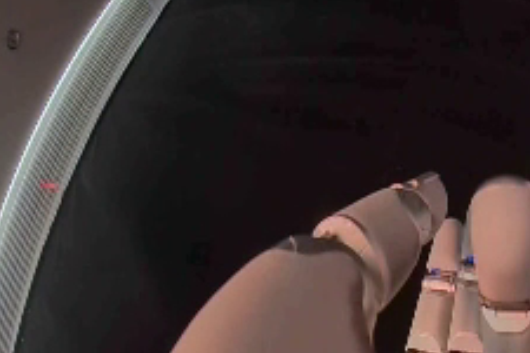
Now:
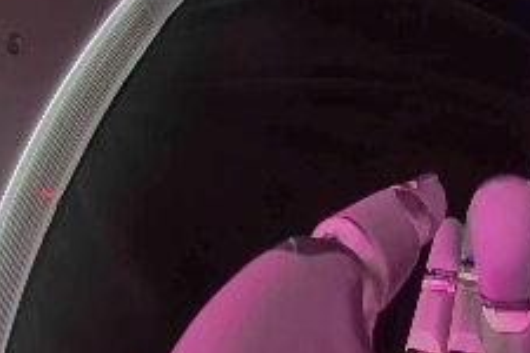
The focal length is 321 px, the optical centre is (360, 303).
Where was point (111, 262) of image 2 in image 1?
[119, 250]
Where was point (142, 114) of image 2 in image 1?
[144, 101]
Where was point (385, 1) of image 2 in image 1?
out of view
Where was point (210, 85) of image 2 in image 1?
[212, 69]
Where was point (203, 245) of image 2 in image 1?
[211, 227]
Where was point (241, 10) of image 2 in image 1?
out of view
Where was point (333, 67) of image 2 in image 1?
[335, 44]
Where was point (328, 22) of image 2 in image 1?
[329, 0]
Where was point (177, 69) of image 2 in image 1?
[178, 55]
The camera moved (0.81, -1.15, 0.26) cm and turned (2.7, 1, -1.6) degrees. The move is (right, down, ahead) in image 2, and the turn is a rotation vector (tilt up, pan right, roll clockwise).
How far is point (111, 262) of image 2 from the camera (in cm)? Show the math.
In image 1: (119, 250)
Lens distortion: too large to triangulate
Estimated depth ~ 75.4 cm
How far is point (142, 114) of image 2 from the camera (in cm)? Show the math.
In image 1: (144, 101)
Lens distortion: too large to triangulate
Estimated depth ~ 90.2 cm
